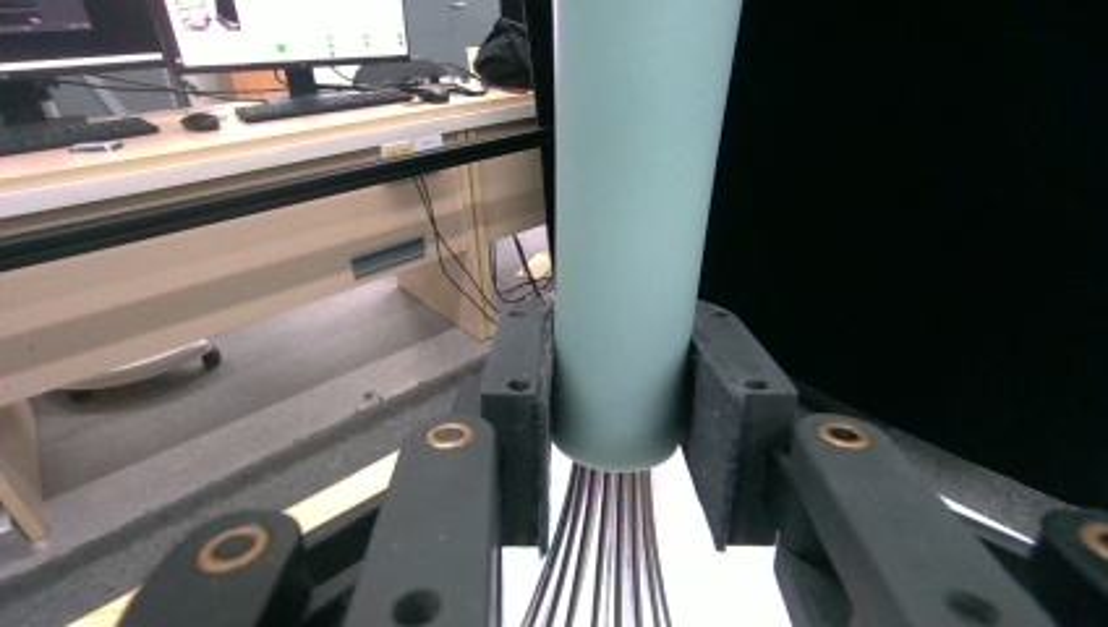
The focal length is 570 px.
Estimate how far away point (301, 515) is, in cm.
47.2
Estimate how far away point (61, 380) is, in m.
1.134
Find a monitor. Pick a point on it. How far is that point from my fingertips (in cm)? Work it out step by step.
Where the fingertips would meet: at (602, 351), depth ~ 11.4 cm
Monitor: at (228, 35), depth ~ 135.5 cm
Forward = object depth - fingertip depth = 135.5 - 11.4 = 124.1 cm
Right of the fingertips ~ -79.4 cm
Down from the fingertips ~ -67.9 cm
Straight-line distance = sqrt(forward**2 + right**2 + down**2) = sqrt(124.1**2 + (-79.4)**2 + (-67.9)**2) = 162.2 cm
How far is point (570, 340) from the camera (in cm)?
9.1
